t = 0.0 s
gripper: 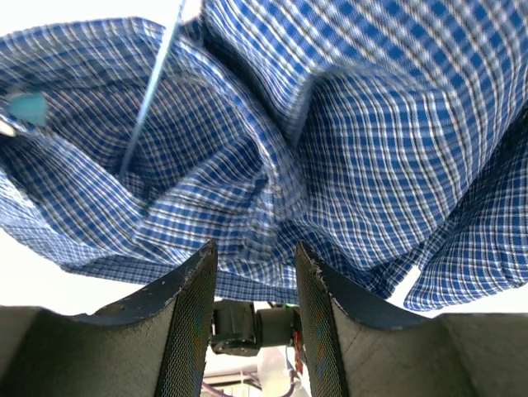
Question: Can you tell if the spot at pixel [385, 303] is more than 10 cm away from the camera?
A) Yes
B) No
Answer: B

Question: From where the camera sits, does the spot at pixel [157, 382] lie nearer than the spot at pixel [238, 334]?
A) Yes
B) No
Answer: A

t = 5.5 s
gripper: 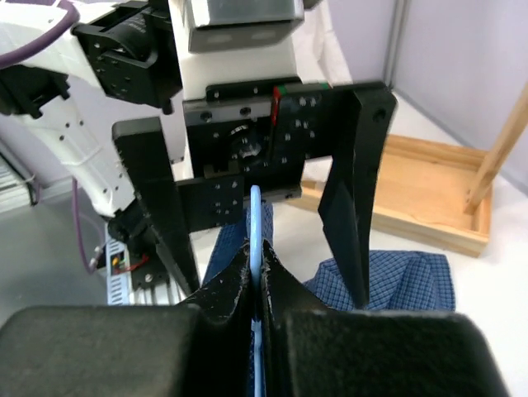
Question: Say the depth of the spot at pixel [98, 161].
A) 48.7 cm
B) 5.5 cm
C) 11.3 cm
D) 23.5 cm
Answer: A

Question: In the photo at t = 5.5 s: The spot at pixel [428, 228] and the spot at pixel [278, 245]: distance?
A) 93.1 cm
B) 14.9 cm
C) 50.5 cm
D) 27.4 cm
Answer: D

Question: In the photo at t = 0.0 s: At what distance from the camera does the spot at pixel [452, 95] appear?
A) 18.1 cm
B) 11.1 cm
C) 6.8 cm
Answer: B

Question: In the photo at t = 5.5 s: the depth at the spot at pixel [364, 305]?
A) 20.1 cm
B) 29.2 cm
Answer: A

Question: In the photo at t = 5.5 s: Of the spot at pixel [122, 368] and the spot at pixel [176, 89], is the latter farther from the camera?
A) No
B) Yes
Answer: B

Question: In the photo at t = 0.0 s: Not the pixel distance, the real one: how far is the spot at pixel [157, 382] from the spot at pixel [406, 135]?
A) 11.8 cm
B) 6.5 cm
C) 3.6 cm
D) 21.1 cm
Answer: A

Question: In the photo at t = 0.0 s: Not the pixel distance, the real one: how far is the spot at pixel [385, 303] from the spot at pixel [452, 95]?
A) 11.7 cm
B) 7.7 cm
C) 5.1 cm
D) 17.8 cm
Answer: B

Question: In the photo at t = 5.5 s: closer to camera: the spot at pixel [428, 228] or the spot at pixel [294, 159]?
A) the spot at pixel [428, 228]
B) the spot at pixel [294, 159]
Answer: B

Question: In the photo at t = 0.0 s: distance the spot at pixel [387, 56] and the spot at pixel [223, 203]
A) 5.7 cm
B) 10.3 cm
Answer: B

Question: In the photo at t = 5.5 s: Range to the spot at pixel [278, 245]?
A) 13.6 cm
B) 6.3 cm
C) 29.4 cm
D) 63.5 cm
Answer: D

